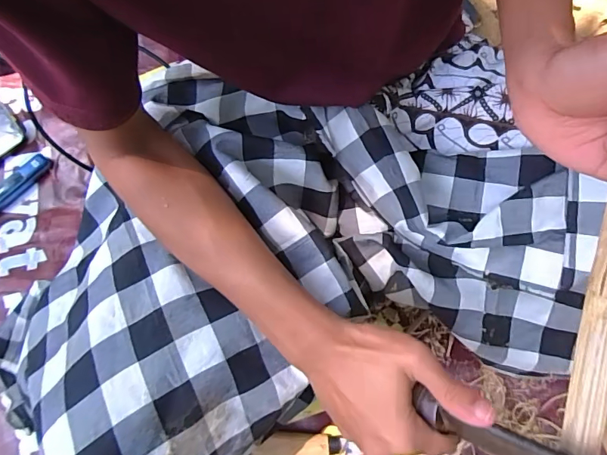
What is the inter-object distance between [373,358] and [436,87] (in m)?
0.289

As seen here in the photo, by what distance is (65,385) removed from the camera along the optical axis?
33.6 centimetres

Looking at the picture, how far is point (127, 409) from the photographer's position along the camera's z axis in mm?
321

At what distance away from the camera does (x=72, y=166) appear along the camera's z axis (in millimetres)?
543

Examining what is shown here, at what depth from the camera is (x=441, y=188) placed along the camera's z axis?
1.372 feet

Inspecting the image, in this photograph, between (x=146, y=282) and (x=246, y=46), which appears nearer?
(x=246, y=46)

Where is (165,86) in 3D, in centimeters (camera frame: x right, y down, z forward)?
(-14.0, -14.3, 42.0)

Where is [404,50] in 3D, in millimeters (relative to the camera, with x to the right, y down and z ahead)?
(86, -153, 358)

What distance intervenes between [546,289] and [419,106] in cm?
20.4

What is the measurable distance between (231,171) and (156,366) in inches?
6.42

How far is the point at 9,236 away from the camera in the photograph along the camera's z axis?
509 millimetres

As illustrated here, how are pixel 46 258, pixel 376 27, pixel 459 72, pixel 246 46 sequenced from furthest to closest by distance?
pixel 46 258, pixel 459 72, pixel 376 27, pixel 246 46

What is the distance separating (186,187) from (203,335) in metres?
0.118

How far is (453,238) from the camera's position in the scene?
1.242ft

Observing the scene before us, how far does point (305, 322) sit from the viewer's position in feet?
1.071

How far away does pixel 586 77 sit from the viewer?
0.709 ft

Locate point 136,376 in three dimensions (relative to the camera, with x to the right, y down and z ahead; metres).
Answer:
(-0.124, 0.108, 0.331)

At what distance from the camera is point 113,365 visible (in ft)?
1.095

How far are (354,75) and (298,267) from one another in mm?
173

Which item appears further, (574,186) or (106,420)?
(574,186)

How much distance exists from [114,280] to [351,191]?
240 millimetres

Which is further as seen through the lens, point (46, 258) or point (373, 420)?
point (46, 258)

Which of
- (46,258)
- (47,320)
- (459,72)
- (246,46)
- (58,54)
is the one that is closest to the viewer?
(58,54)
